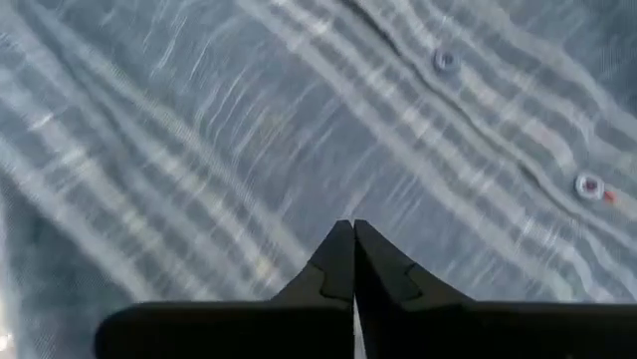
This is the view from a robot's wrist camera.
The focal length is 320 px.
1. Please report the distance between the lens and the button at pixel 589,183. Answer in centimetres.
17.6 cm
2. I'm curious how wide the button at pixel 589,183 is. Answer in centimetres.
1.6 cm
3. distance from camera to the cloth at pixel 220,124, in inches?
6.7 in
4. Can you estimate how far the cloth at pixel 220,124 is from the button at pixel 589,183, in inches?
8.0 in
